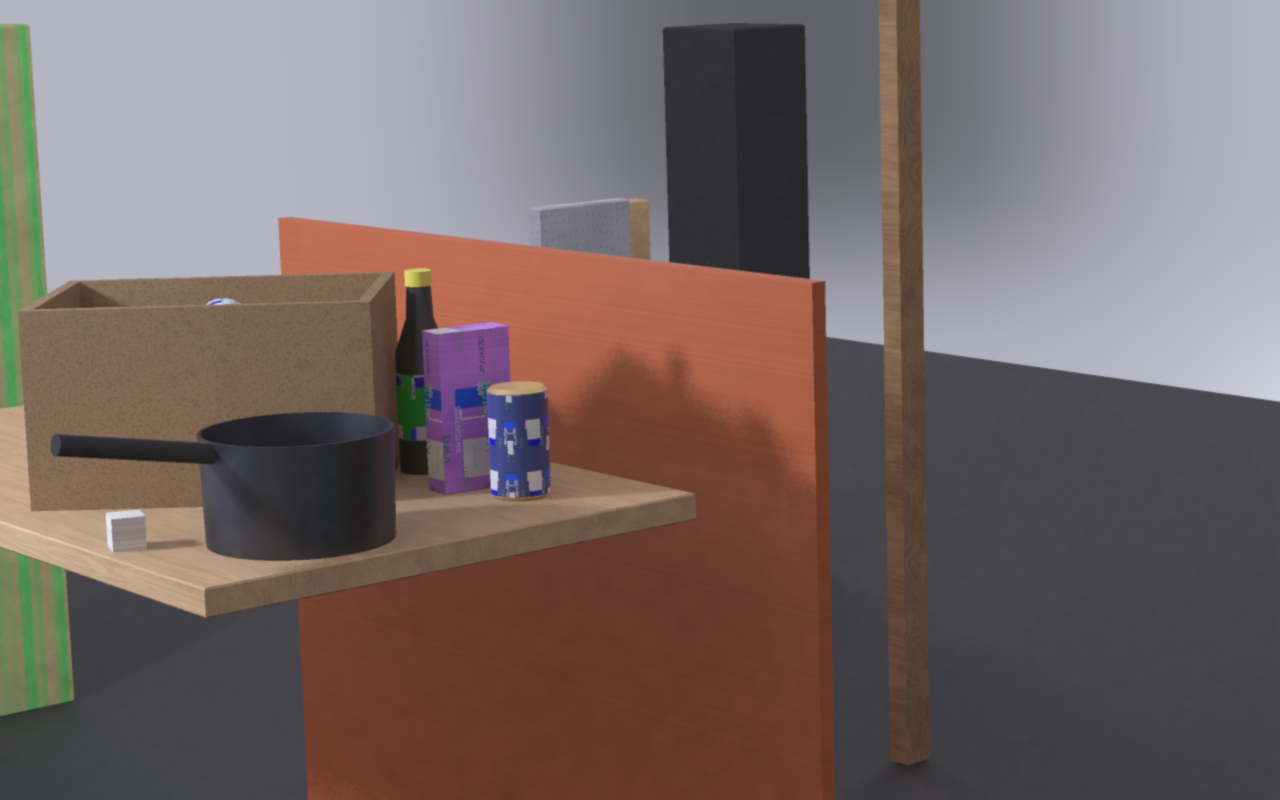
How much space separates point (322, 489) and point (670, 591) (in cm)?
71.3

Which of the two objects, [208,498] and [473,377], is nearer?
[208,498]

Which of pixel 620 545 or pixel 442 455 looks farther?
pixel 620 545

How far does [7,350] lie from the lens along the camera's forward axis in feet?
15.97

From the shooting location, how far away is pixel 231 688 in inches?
200.25

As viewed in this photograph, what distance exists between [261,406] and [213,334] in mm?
93

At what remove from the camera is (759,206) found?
224.20 inches

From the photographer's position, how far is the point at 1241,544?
598.1 centimetres

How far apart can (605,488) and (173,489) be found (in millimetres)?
471

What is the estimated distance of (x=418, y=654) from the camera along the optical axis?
3.84m

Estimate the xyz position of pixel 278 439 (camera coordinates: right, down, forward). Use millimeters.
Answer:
(-380, 42, 2952)

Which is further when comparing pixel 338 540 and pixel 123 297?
pixel 123 297

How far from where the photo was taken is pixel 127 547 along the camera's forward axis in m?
2.85

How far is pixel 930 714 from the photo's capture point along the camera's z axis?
478.9cm

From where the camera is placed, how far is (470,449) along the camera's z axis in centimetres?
308.9

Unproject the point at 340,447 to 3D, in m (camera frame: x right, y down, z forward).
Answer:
(-0.296, 0.047, 2.776)

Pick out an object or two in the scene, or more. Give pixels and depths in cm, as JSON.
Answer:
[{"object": "box", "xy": [461, 402], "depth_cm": 307.5}, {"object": "pot", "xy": [279, 482], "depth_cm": 276.6}]

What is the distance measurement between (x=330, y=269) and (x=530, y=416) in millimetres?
944
